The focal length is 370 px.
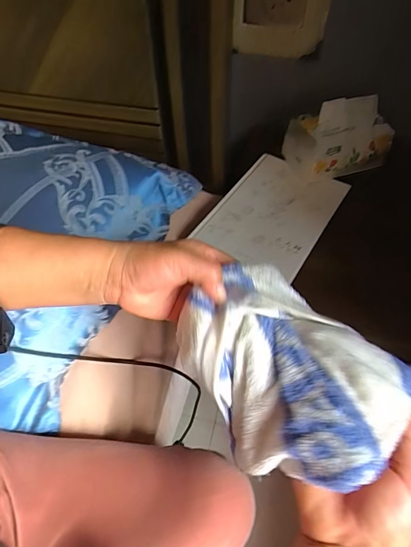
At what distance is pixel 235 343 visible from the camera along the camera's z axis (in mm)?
303

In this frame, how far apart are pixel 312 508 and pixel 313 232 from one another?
0.368 m

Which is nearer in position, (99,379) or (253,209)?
(99,379)

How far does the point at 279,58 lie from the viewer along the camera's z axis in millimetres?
601

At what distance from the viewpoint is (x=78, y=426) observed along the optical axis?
0.460 m

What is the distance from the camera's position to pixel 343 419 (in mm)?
242

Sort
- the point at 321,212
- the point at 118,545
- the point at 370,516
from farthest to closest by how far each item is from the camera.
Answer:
the point at 321,212, the point at 118,545, the point at 370,516

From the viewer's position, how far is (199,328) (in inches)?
11.65

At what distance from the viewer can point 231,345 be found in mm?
301

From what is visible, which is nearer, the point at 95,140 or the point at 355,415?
the point at 355,415

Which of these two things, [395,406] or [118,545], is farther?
[118,545]

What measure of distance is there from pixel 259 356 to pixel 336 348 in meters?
0.059

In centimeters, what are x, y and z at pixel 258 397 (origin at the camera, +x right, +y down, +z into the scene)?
(4.1, 9.6, 28.4)

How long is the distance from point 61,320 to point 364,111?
52.2 cm

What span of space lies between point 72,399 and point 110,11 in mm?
500

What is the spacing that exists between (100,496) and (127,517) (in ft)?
0.103

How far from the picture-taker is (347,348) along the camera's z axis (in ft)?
0.911

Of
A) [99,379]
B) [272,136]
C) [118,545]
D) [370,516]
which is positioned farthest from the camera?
[272,136]

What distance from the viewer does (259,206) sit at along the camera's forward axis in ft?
1.848

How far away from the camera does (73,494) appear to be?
341mm

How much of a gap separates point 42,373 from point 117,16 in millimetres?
458

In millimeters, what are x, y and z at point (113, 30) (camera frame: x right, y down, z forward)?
(-122, -324, 489)

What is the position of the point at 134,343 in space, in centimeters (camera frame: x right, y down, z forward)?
(-9.9, 9.8, 51.3)
